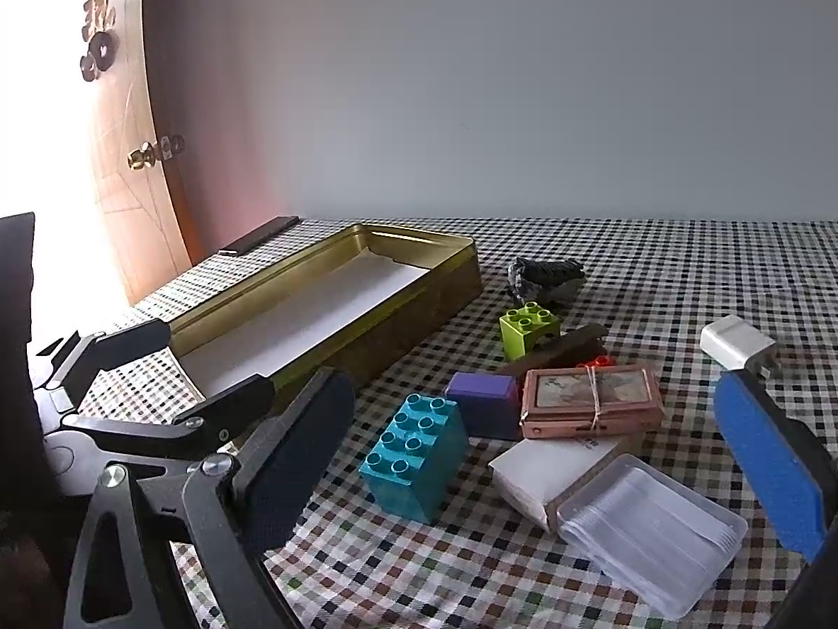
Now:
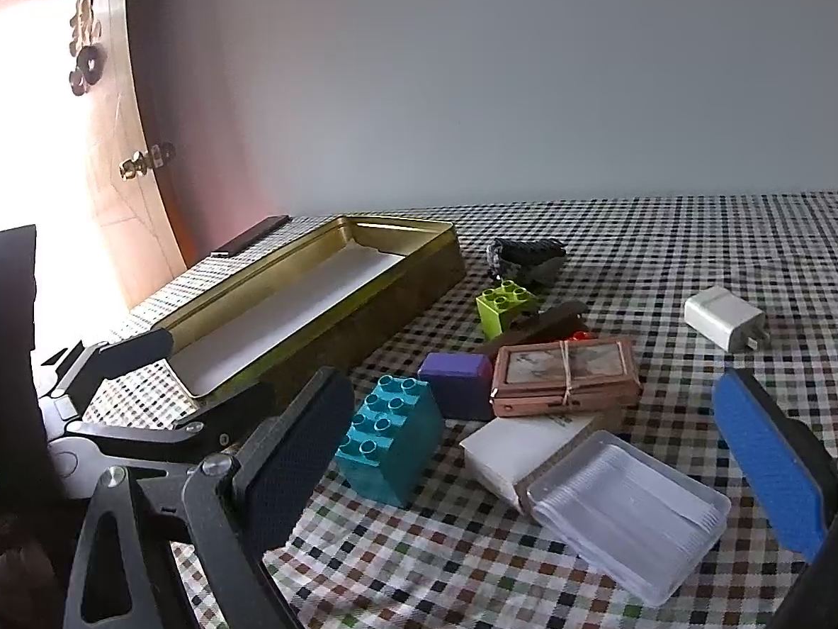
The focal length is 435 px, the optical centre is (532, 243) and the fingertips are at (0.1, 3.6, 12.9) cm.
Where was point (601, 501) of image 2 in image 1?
[626, 521]
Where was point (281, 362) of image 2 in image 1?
[302, 374]
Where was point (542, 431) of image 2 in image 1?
[570, 453]
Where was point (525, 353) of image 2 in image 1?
[554, 377]
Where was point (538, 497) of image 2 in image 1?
[566, 517]
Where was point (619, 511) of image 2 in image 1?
[642, 531]
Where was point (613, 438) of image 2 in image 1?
[638, 462]
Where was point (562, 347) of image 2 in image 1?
[589, 372]
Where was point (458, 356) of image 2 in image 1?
[484, 376]
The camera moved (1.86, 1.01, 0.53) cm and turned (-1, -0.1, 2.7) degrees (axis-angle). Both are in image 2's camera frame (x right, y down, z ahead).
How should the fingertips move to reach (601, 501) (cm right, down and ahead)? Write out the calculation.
Match in image 1: (626, 521)
Lens distortion: too large to triangulate
Depth by eye: about 15.4 cm
Right of the camera: about 2.8 cm
Down from the camera: about 10.6 cm
Offset = (right, down, depth) - fingertips = (2.8, 10.6, 15.4) - (0.1, 3.6, 12.9) = (2.7, 7.0, 2.5) cm
Would closing now pinch that exact spot? no
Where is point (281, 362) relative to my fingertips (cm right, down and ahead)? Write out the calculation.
Match in image 1: (302, 374)
Lens distortion: too large to triangulate
Depth by eye: about 24.0 cm
Right of the camera: about -16.2 cm
Down from the camera: about 7.7 cm
Offset = (right, down, depth) - fingertips = (-16.2, 7.7, 24.0) - (0.1, 3.6, 12.9) = (-16.3, 4.1, 11.1) cm
Would closing now pinch that exact spot? no
